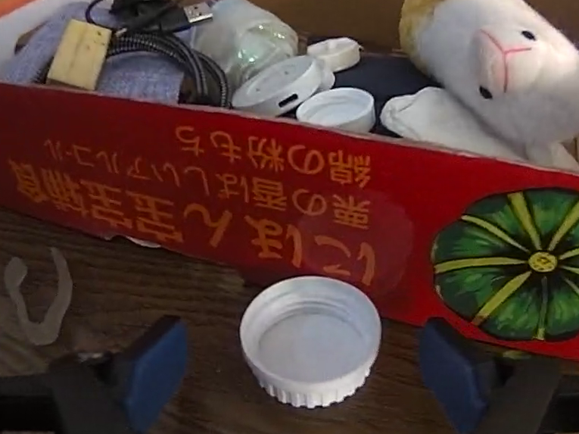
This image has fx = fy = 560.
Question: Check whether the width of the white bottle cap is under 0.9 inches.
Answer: No

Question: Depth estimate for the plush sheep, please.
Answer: 7.3 inches

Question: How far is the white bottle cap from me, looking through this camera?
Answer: 6.1 inches

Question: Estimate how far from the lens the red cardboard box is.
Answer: 6.4 inches

